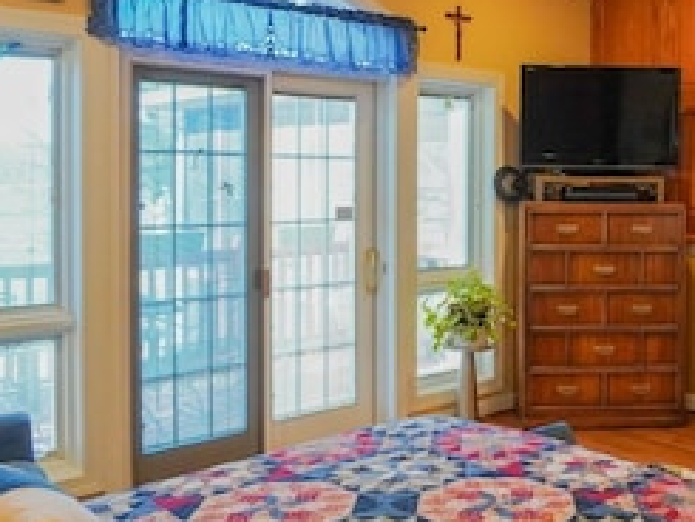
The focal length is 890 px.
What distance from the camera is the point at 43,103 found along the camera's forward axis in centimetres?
398

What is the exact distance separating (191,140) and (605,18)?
262cm

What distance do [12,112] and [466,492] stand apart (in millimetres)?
2648

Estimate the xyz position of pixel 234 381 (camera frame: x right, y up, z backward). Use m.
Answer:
(-0.51, -0.57, -4.51)

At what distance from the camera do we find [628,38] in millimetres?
5113

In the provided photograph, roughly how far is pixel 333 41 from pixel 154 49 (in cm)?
87

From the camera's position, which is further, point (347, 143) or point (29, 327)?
point (347, 143)

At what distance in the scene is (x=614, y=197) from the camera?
4.77 metres

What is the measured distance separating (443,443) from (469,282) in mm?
2100

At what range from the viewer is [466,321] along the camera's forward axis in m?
4.56

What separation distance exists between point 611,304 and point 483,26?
171 cm

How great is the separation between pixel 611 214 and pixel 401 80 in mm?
1339

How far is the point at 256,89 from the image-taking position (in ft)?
14.3

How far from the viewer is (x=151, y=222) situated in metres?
4.19

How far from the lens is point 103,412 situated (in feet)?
13.4

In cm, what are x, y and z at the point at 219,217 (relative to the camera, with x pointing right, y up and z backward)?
(-57, 22, -437)

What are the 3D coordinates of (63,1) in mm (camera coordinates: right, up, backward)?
(-1122, 1068, -3856)

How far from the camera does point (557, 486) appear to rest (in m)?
2.23

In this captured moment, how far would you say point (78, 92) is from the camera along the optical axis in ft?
12.9
